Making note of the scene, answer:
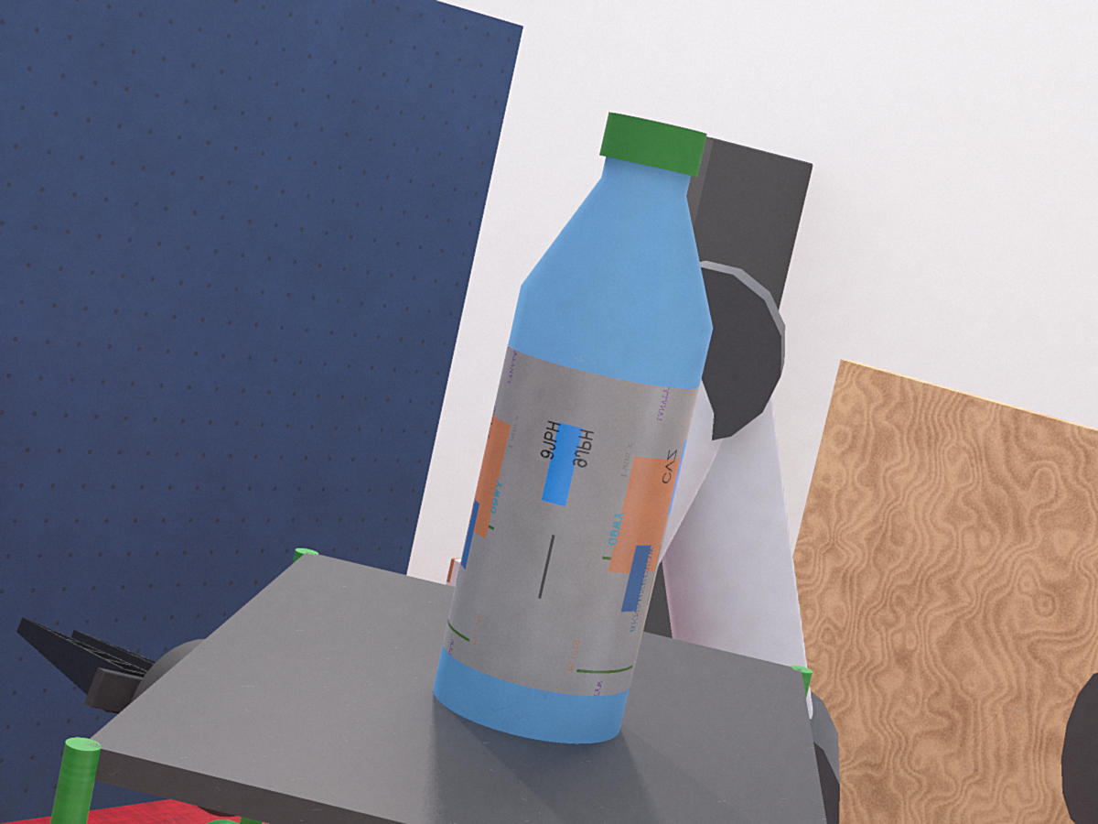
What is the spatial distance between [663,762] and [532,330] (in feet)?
0.439

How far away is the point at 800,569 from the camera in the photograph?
172.5 cm

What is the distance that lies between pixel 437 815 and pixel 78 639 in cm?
59.9

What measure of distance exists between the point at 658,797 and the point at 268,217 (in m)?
1.079

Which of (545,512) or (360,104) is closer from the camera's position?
(545,512)

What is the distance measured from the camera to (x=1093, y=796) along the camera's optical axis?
1074mm

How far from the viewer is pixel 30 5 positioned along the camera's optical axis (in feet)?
4.361

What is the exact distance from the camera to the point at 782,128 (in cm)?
409.9

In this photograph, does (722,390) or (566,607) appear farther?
(722,390)

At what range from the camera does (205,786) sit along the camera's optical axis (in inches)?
18.35

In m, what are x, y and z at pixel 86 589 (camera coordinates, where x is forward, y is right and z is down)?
(1.495, -0.368, 0.141)

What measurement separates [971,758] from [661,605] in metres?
2.461

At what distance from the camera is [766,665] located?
2.299 feet

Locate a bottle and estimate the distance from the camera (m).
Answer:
(584, 453), 0.540 m

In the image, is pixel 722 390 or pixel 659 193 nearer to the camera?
pixel 659 193

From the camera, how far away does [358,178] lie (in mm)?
1597

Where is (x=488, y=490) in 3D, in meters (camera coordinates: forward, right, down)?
(0.557, -0.018, 0.023)

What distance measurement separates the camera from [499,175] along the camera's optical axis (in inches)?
175.71
